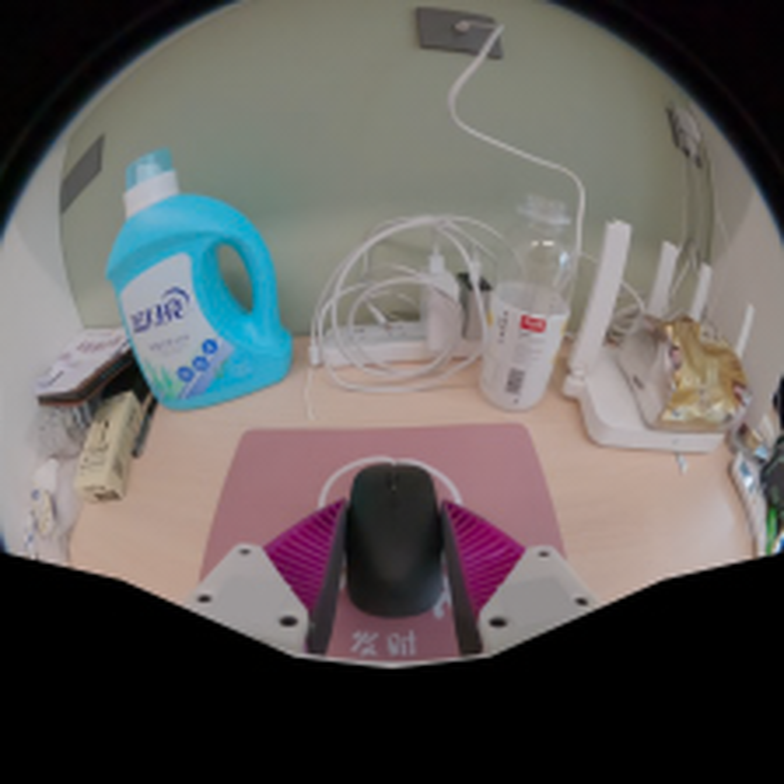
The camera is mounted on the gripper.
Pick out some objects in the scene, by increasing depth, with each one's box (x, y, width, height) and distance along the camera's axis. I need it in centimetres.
clear plastic bottle: [480, 196, 98, 214], 20.0 cm
pink mouse pad: [203, 424, 361, 238], 22.7 cm
white wifi router: [564, 220, 188, 232], 23.0 cm
coiled white cable: [312, 217, 174, 175], 23.1 cm
blue detergent bottle: [105, 150, 189, 260], 24.3 cm
small white bottle: [420, 252, 42, 102], 28.1 cm
white power strip: [322, 322, 154, 46], 31.3 cm

